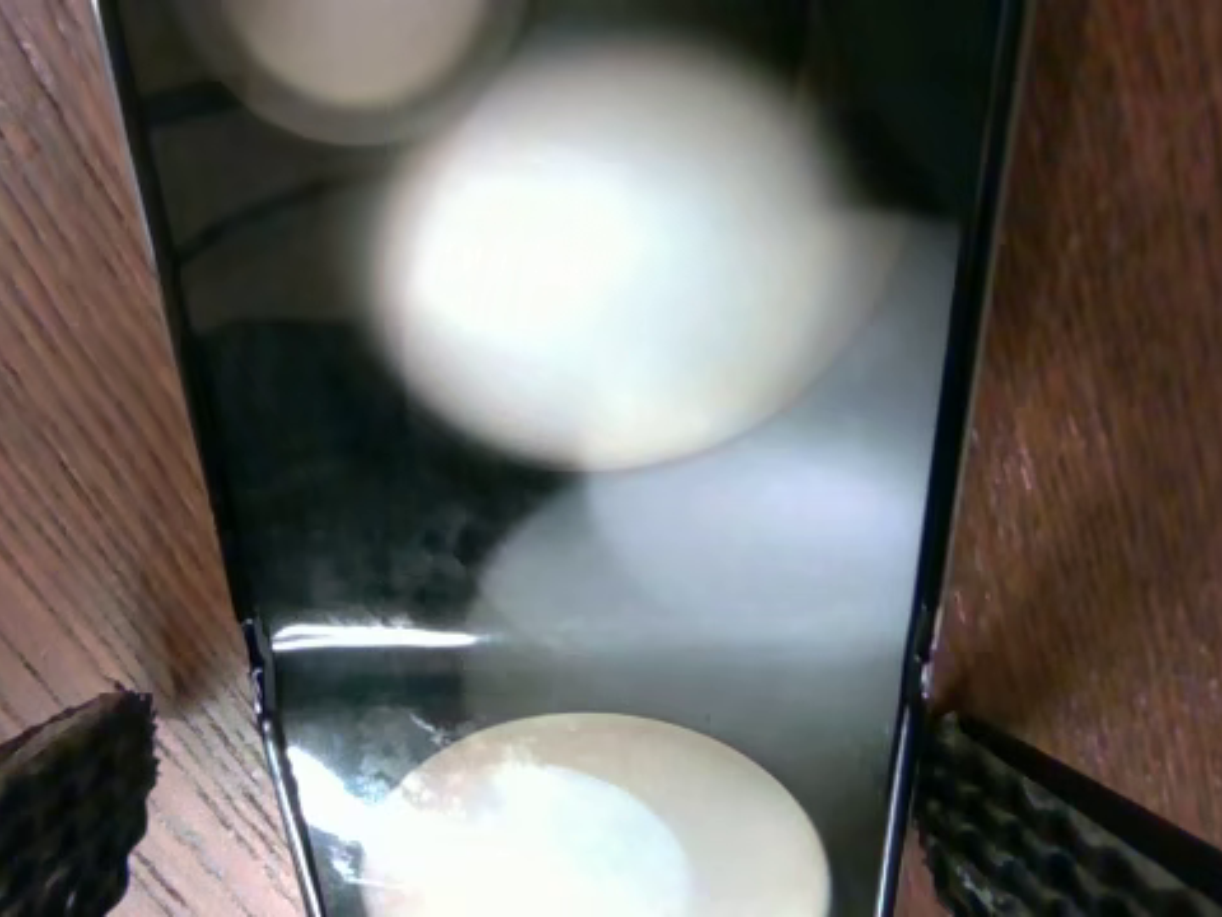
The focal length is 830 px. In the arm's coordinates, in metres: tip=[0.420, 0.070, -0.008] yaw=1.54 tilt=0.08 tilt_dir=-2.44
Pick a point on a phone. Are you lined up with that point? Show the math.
Phone: pixel (515, 559)
Going straight down, the gripper lands at: (540, 752)
Gap right in the image: about -0.003 m
Gap up in the image: about 0.028 m
Image right, in the arm's axes = (cos(yaw), sin(yaw)) = (cos(1.54), sin(1.54)) = (0.031, 1.000)
Image up, in the arm's axes = (-sin(yaw), cos(yaw)) = (-1.000, 0.031)
Move = gap right * image right + gap up * image up = -0.003 * (0.031, 1.000) + 0.028 * (-1.000, 0.031) = (-0.028, -0.002) m
Target = tip + move = (0.420, 0.070) + (-0.028, -0.002) = (0.392, 0.068) m
Length of the move = sqrt((-0.028)^2 + (-0.002)^2) = 0.028 m
Lined up (within 0.02 m)? 0.028 >= 0.02, so no
